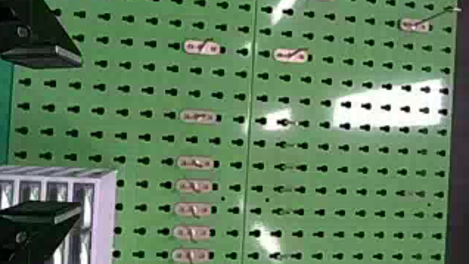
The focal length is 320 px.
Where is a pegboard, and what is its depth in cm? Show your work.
Location: (322, 145)
Endpoints: (12, 131), (449, 131)
Size in the image = 449 − 12 = 437 px
Real size ≈ 98.1 cm
Distance = focal length × real size / size in the image = 320 × 98.1 / 437 = 71.8 cm
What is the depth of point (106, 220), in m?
0.59
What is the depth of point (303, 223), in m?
0.71
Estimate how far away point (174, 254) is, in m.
0.68
